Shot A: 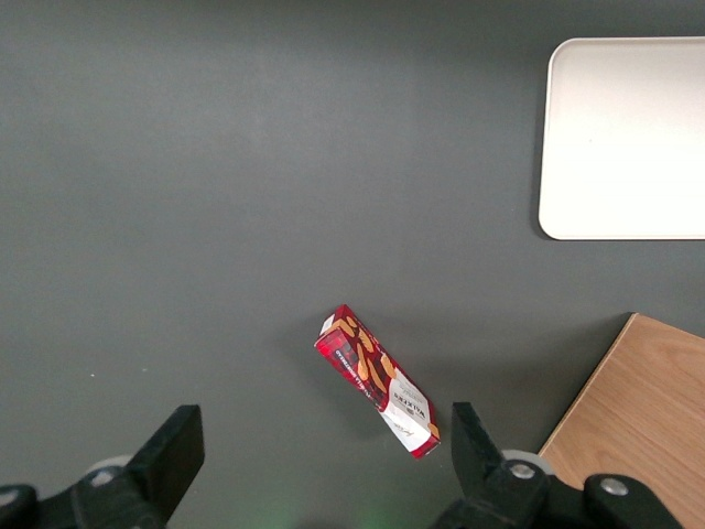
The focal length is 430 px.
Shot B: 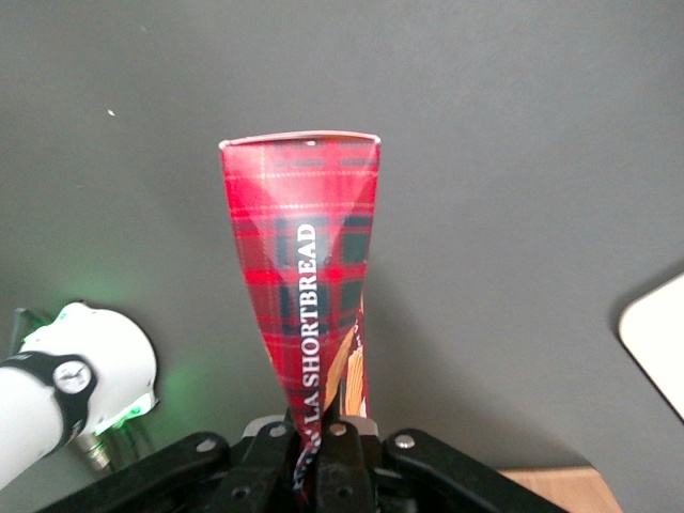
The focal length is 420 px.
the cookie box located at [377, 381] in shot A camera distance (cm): 56.4
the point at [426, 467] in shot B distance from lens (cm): 9.8
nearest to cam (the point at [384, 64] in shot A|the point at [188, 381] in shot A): point at [384, 64] in shot A
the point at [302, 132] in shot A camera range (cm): 59.0
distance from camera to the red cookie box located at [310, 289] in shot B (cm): 10.0
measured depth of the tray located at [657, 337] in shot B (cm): 43.2
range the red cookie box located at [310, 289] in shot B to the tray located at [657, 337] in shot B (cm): 47.9
